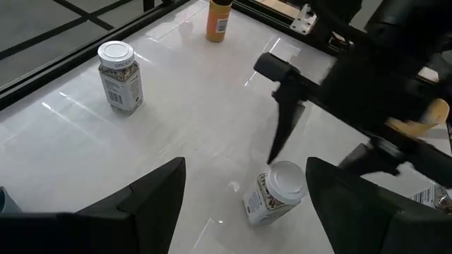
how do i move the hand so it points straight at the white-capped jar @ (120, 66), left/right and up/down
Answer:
Left 0.153m / up 0.030m
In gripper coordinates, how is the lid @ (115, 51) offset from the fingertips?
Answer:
Left 0.160m / up 0.049m / forward 0.223m
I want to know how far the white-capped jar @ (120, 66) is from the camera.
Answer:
0.302m
